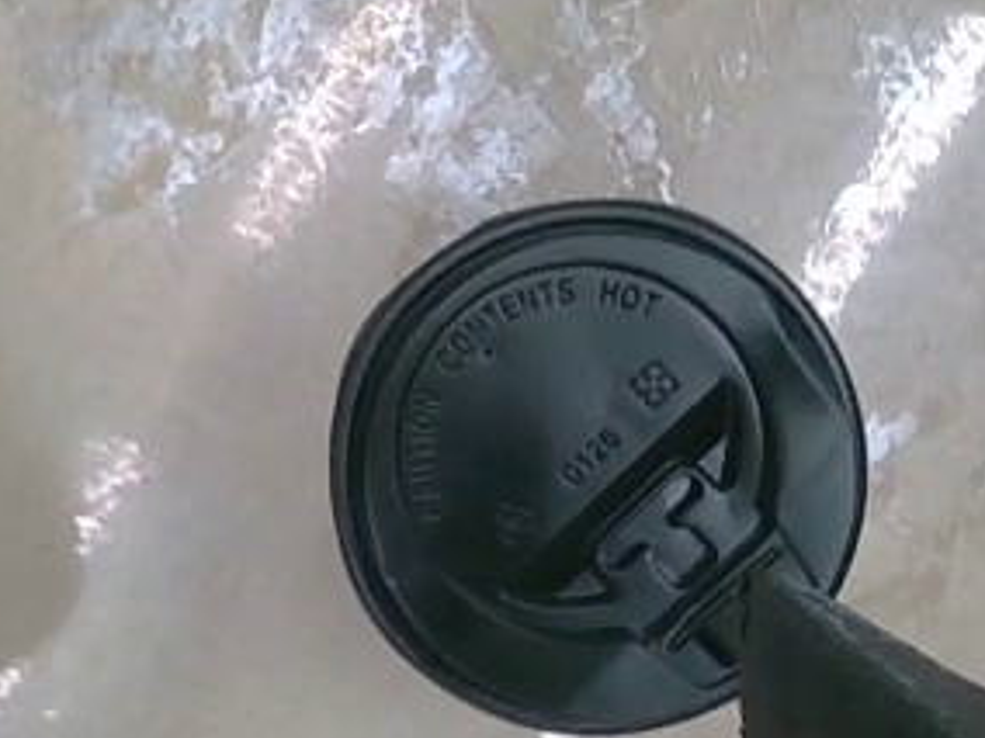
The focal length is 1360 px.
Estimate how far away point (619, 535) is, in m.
0.215
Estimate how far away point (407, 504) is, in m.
0.216
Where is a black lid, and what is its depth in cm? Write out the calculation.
Pixel: (598, 420)
Edges: (334, 466), (865, 466)
Size in the image = 865 - 334 = 531 px
True size ~ 8.5 cm
Distance = focal length * true size / size in the image = 1360 * 8.5 / 531 = 21.8 cm
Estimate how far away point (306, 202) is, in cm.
33.1
